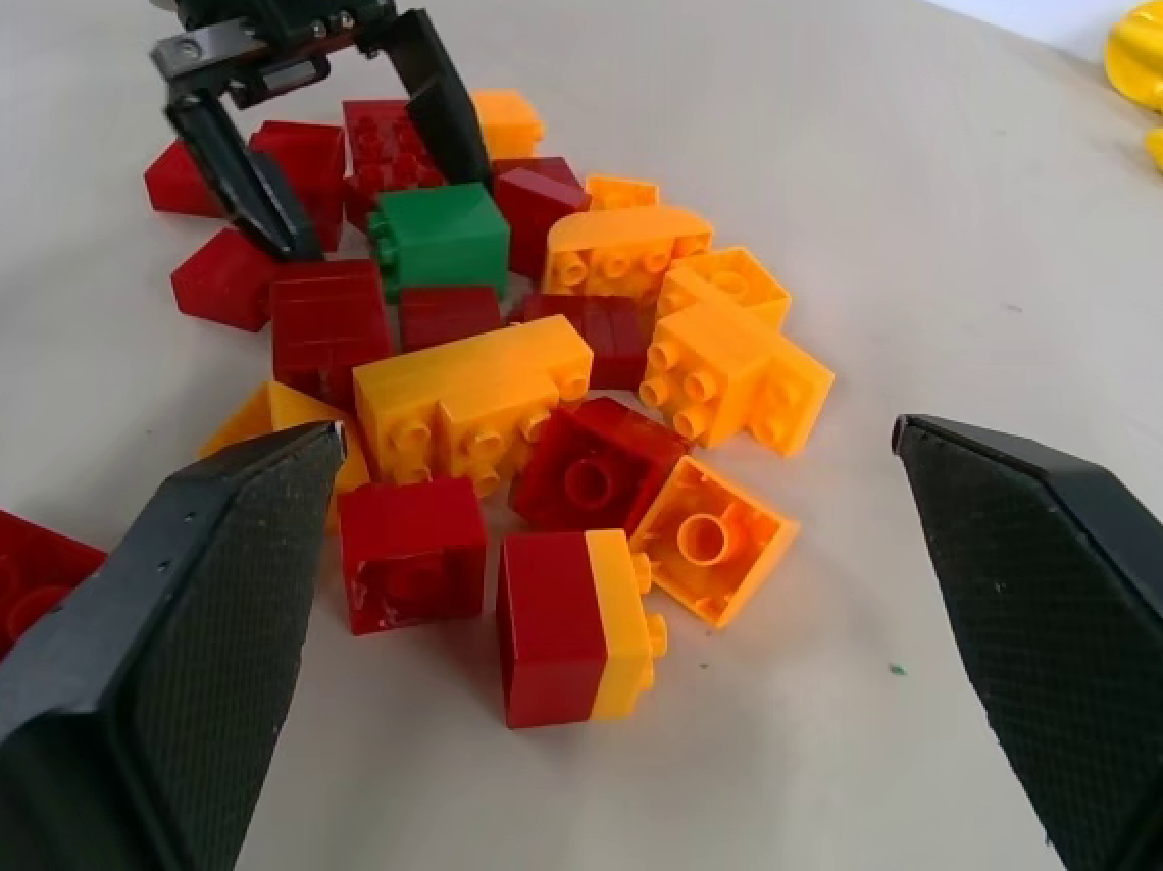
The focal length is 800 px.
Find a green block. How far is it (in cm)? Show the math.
Pixel: (437, 237)
Opposite edges: (372, 242), (509, 240)
Size in the image = √((509 − 372)² + (242 − 240)²) = 137 px
Actual size ≈ 4.3 cm
Depth = focal length × actual size / size in the image = 800 × 4.3 / 137 = 25.1 cm
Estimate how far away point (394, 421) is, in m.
0.197
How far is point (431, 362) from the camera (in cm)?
20.9
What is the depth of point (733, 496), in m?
0.196
